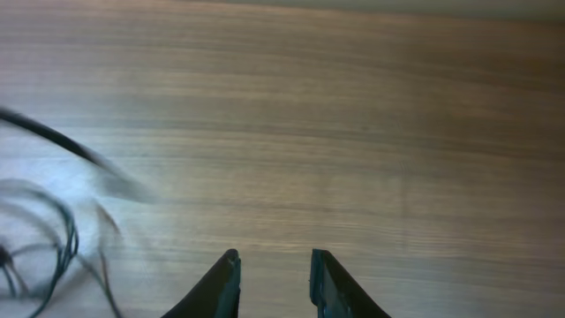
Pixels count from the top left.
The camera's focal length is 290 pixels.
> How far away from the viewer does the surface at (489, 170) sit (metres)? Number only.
0.388
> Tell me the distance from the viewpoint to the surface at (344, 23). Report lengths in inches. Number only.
18.3
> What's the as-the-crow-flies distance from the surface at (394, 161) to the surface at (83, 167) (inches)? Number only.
16.0
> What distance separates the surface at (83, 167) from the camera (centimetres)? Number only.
36.3
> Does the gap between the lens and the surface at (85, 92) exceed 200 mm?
yes
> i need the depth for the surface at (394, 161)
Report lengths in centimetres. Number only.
38.7
